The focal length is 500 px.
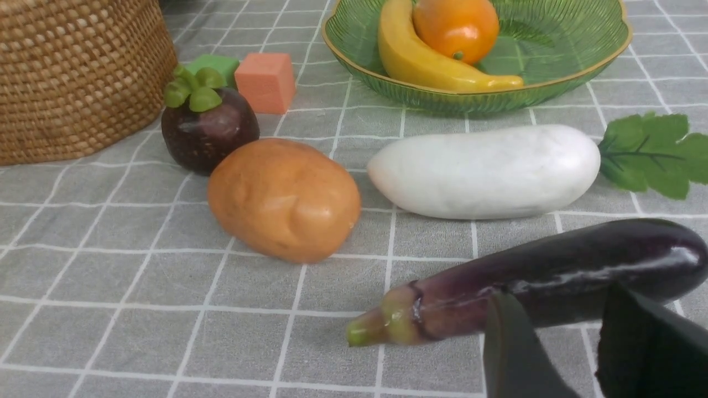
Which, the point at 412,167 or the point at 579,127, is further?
the point at 579,127

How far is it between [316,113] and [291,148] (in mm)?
131

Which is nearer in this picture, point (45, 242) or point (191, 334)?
point (191, 334)

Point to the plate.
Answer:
(576, 72)

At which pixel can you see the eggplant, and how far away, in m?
(531, 281), 0.215 m

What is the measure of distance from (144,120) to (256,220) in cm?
20.2

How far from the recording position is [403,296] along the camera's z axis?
23.4 centimetres

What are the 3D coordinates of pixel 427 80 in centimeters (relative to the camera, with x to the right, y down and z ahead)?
(4.8, -9.6, 37.8)

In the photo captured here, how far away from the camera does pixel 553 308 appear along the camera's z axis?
215 millimetres

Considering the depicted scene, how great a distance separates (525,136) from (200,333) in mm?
203

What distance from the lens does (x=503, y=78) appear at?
0.373 meters

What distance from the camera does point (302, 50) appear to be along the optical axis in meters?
0.490

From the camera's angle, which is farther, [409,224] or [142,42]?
[142,42]

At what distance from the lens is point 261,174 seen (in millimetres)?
266

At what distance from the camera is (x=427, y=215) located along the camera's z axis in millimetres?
300

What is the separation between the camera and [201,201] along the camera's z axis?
34.0 centimetres

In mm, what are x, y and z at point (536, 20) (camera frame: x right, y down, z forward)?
(168, -184, 493)

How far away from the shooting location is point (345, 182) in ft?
0.912

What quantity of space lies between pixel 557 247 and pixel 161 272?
21.9 centimetres
